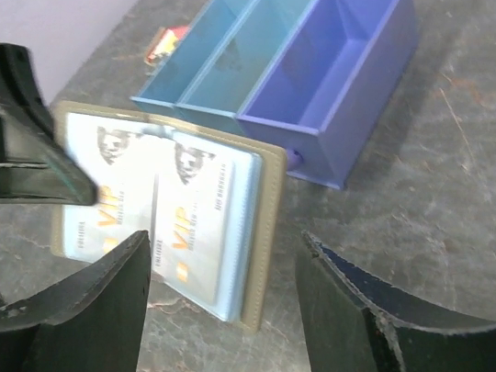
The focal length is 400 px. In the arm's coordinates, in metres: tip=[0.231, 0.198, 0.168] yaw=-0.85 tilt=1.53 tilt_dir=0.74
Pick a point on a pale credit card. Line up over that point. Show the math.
Pale credit card: pixel (195, 174)
Spot straight below the gripper: (336, 345)
Gap right in the picture: about -0.029 m
Gap up in the picture: about 0.058 m
Picture right, in the arm's axes = (cos(yaw), sin(yaw)) = (cos(-0.85), sin(-0.85)) = (0.660, -0.751)
Picture up, in the arm's axes = (-sin(yaw), cos(yaw)) = (0.751, 0.660)
Move = gap right * picture right + gap up * picture up = -0.029 * (0.660, -0.751) + 0.058 * (0.751, 0.660) = (0.024, 0.060) m
Goal = tip + move = (0.231, 0.198) + (0.024, 0.060) = (0.255, 0.258) m
Length of the move = sqrt(0.024^2 + 0.060^2) = 0.065 m
Lined up before moving (within 0.02 m)? 0.065 >= 0.02, so no
